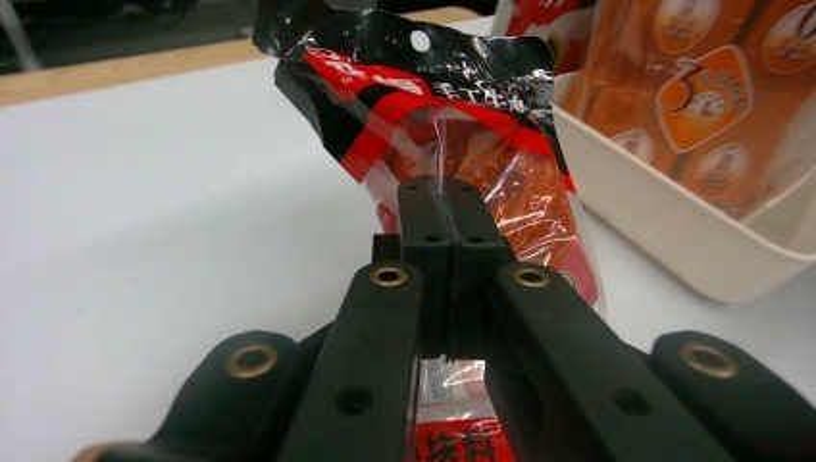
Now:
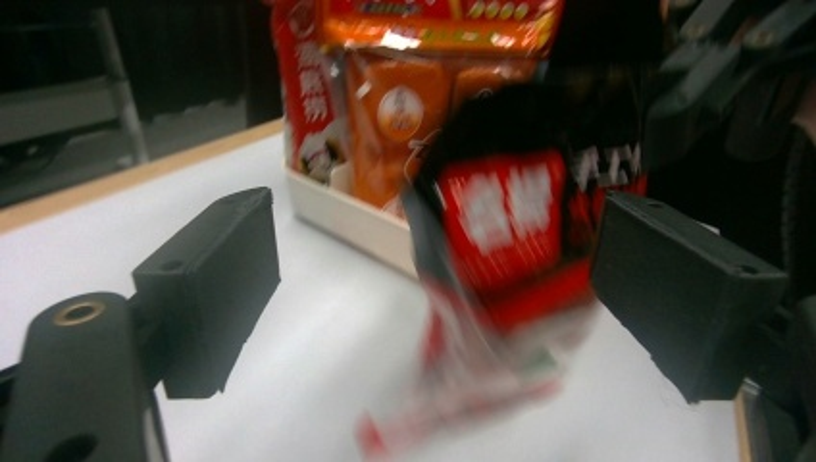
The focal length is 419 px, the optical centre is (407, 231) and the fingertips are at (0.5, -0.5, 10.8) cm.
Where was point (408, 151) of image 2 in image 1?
[672, 70]
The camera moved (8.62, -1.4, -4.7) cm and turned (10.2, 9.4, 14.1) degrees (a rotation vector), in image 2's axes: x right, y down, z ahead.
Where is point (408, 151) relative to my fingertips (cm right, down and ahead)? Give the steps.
Same point in image 1: (672, 70)
Lens distortion: small
With the camera's turn undone = (672, 70) rotated by (-10.2, -9.4, -14.1) degrees = (541, 116)
Parallax in x = 541 - 408 = 133 px
Pixels from centre = 541 - 407 = 134 px
Depth = (focal length × move right - pixels from centre × move ahead) / parallax = (419 × 8.62 - 134 × (-4.7)) / 133 = (3611.78 - (-629.8)) / 133 = 4241.58 / 133 = 31.9 cm
Right of the camera = (x - centre x) × depth / focal length = (408 - 407) × 31.9 / 419 = 0.1 cm
Down from the camera = (y - centre y) × depth / focal length = (151 - 231) × 31.9 / 419 = -6.1 cm
From the fingertips = (right, down, depth) - fingertips = (0.1, -6.1, 31.9) - (0.5, -0.5, 10.8) = (-0.4, -5.6, 21.1) cm
Would the fingertips close on that exact spot? no
